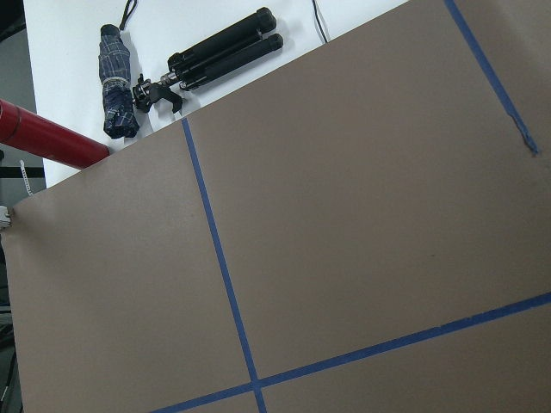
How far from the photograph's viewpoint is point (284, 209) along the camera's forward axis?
535 mm

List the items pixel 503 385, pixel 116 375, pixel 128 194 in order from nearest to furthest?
1. pixel 503 385
2. pixel 116 375
3. pixel 128 194

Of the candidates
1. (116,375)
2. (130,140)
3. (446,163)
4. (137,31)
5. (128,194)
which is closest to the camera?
(446,163)

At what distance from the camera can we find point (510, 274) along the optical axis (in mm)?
430

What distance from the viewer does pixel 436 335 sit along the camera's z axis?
1.459 ft

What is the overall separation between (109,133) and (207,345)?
1.430 feet

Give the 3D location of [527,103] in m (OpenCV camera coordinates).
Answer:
(0.287, -0.120, 0.455)

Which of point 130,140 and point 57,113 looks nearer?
point 130,140

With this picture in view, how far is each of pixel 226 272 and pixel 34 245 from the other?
0.366 meters

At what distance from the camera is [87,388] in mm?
590

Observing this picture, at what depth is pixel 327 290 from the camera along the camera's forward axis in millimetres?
496

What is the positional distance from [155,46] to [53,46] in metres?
0.292

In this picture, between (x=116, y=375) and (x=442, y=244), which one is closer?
(x=442, y=244)

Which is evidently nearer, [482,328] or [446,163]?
[482,328]

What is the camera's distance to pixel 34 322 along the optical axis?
64.5cm

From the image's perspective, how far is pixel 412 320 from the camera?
17.95 inches

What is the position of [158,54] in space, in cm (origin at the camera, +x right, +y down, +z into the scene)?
(-23.0, -30.4, 78.7)

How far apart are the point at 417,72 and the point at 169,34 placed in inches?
20.05

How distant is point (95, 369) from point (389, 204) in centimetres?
48.3

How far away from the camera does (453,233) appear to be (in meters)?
0.457

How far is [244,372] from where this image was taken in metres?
0.513

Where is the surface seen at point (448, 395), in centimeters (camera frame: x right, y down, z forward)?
(18.6, 20.1, 43.0)

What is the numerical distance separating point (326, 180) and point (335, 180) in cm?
1.1
